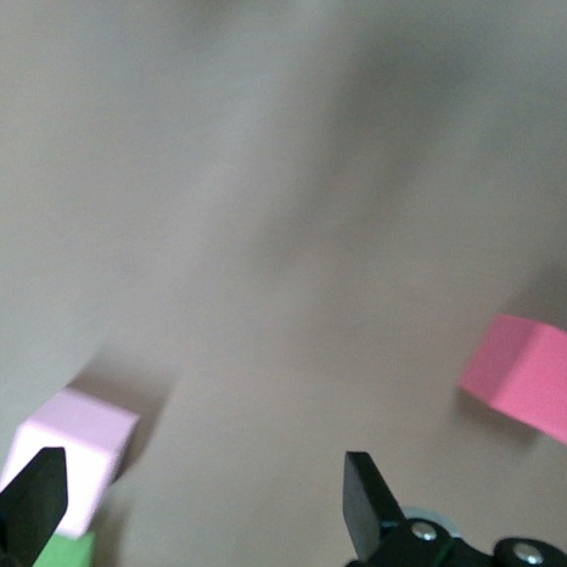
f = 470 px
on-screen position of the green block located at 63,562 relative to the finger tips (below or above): below
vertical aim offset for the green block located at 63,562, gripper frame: down by 13.7 centimeters
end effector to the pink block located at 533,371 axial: 12.6 centimeters
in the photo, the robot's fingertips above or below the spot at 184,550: above
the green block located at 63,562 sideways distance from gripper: left by 11.0 centimeters
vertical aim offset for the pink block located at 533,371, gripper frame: up by 0.5 centimeters
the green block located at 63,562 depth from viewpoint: 32.6 centimeters
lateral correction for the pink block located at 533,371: right
